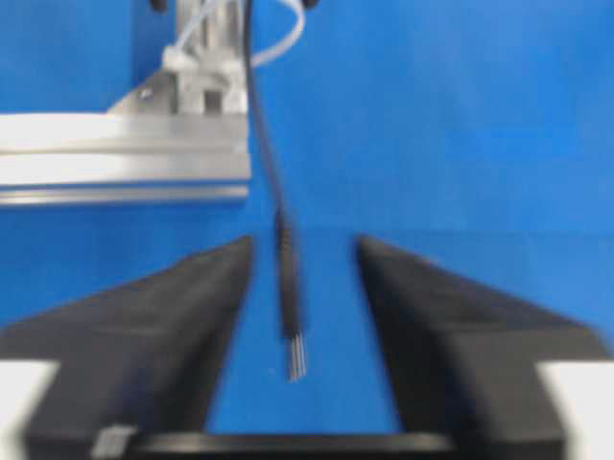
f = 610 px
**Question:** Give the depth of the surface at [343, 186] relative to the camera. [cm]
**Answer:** 28.2

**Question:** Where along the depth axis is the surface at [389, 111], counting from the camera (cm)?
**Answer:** 30.0

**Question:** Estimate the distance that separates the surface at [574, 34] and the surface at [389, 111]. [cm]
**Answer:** 12.4

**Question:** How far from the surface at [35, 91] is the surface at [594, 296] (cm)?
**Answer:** 27.2

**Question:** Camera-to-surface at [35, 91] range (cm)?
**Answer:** 27.6

